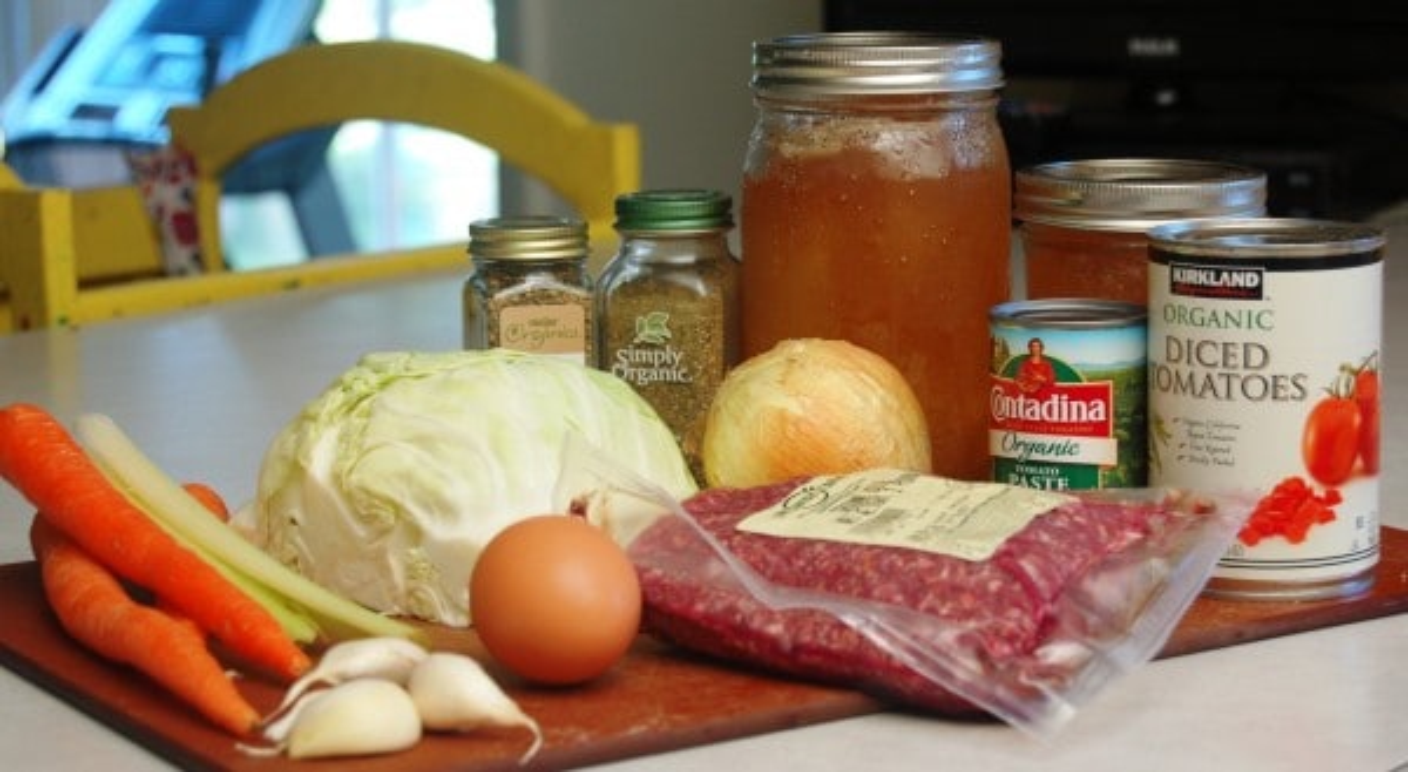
From one end to the other, the yellow onion is roughly 7 centimeters.
At its longest, the mason jar metal lid at [1136, 193] measures roughly 9 centimeters.
Between the orange carrot at [134, 632] and the package of ground beef at [925, 585], the distance is 25 centimeters.
